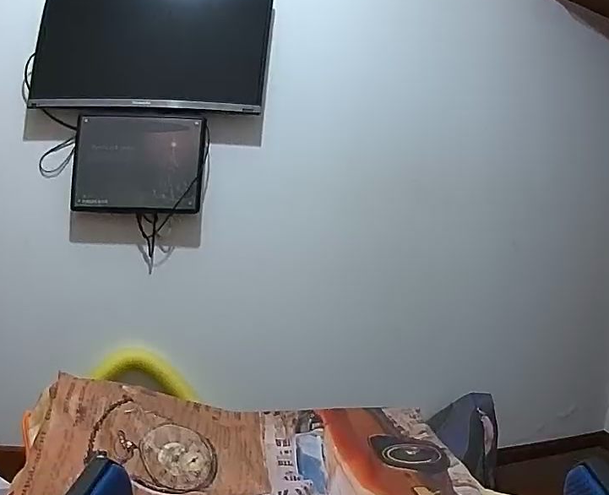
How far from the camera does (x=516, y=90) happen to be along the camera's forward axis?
1.841 metres

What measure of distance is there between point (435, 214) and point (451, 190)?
108mm

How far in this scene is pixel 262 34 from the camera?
1536 mm

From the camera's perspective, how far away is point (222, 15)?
59.12 inches

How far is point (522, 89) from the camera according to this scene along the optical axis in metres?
1.846

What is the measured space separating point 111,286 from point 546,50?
1.865 meters

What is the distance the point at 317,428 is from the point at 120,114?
1.061 m

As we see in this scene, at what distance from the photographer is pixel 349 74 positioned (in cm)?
168.2

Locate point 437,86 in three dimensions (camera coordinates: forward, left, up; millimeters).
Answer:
(1759, -464, 587)

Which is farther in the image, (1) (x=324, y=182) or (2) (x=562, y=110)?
(2) (x=562, y=110)

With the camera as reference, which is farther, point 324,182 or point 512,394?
point 512,394

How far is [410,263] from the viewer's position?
5.811 feet

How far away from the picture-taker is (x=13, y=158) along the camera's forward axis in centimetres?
143.9

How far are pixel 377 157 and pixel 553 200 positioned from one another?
2.550ft

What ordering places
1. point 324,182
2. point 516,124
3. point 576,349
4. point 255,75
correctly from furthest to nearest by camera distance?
1. point 576,349
2. point 516,124
3. point 324,182
4. point 255,75

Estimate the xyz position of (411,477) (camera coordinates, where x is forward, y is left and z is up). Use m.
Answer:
(0.808, -0.180, -0.390)

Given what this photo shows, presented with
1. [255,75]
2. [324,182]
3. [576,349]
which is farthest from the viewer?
[576,349]

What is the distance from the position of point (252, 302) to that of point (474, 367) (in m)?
0.886

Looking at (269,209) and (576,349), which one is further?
(576,349)

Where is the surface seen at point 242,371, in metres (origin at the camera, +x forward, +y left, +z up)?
(1.650, 0.204, -0.399)

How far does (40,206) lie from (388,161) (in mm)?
1140

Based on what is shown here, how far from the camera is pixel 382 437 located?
3.076 ft

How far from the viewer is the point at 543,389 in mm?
1965
